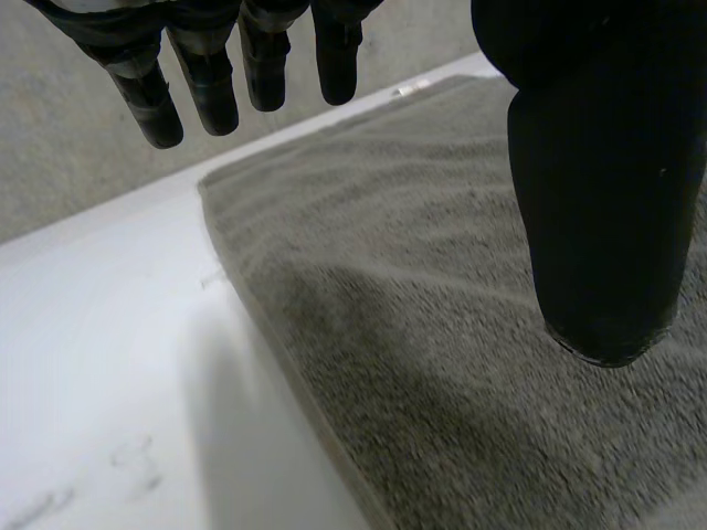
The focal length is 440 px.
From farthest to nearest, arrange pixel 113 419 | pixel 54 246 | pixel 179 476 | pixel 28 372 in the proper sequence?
pixel 54 246, pixel 28 372, pixel 113 419, pixel 179 476

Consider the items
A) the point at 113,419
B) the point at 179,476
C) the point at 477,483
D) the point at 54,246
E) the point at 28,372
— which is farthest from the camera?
the point at 54,246

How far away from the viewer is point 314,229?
0.303 meters

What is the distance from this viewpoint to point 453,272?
0.223 meters

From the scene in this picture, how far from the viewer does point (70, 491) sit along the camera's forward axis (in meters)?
0.175

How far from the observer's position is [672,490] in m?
0.117

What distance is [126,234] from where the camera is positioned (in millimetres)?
459

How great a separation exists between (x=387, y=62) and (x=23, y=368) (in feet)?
2.338

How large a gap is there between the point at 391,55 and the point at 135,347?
0.700m

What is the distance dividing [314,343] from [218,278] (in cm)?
11.6

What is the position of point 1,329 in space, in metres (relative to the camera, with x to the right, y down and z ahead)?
(-0.279, 0.048, 0.340)

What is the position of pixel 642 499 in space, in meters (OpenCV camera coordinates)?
(0.078, 0.063, 0.117)

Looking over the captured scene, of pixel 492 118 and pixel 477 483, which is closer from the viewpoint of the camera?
pixel 477 483

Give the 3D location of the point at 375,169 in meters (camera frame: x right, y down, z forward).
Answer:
(0.017, -0.084, 0.368)

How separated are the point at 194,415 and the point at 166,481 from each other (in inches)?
1.21

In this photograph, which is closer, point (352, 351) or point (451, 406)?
point (451, 406)

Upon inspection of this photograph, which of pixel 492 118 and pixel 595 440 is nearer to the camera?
pixel 595 440

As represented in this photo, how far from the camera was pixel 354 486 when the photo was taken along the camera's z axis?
0.142 m

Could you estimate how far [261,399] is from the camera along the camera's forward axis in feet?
0.615

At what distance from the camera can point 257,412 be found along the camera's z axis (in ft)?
0.595

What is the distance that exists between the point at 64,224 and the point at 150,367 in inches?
19.12

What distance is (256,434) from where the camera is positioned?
0.565 ft

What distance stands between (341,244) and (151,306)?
137 millimetres
